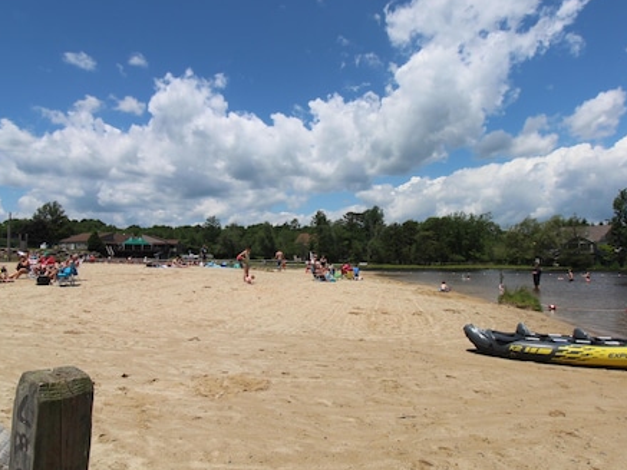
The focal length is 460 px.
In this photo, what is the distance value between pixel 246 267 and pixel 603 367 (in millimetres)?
16041

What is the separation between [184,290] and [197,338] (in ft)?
29.1

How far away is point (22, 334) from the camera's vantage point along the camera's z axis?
8.52 meters

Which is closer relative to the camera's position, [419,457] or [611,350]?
[419,457]

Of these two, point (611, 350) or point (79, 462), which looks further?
point (611, 350)

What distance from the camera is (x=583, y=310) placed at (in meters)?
22.5

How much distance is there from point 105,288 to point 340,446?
49.1ft

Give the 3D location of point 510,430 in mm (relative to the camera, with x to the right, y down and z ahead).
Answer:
(2178, 2189, 5103)

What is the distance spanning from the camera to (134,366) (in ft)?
22.3

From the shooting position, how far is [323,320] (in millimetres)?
12330

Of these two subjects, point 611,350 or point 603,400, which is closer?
point 603,400

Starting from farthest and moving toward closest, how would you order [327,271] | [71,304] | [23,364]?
[327,271] → [71,304] → [23,364]

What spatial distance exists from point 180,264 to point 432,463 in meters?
43.7

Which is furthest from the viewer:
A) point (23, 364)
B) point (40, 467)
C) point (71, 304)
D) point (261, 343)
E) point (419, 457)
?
point (71, 304)

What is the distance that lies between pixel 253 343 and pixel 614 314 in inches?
753

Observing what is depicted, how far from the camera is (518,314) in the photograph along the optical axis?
17862 mm

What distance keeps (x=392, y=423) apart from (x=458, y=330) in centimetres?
792

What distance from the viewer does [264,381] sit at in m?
6.37

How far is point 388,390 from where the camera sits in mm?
6302

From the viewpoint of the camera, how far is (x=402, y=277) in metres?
51.4

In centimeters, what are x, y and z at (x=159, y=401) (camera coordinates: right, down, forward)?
(-183, 200, 533)

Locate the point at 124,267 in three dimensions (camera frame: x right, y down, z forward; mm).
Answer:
(-15876, 2782, 37793)

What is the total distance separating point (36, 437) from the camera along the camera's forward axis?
4.40 ft
